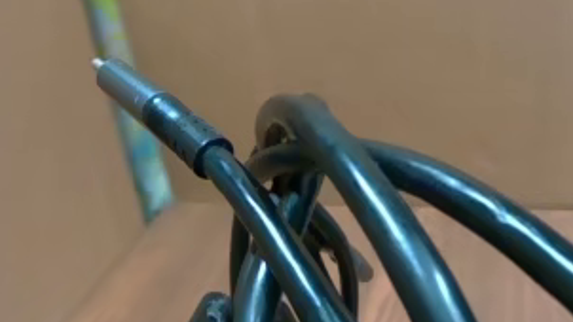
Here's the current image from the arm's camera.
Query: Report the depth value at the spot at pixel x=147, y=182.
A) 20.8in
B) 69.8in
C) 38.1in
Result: C)
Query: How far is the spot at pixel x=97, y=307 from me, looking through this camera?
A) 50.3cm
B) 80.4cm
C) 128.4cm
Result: B)
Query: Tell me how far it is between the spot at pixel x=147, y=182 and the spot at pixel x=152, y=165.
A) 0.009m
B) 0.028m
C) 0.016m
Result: B)
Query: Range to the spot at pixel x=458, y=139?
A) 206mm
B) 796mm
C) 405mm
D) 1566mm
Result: B)
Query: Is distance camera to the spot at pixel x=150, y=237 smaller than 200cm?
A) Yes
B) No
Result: A)
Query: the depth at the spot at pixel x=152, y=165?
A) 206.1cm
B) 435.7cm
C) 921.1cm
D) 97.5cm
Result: D)
